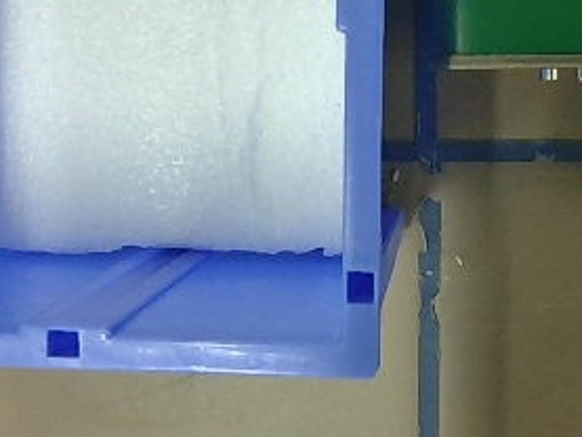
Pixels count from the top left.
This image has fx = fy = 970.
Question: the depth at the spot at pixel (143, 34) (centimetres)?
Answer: 41.5

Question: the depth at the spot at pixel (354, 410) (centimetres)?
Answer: 45.4

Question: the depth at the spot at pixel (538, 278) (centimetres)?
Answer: 42.9

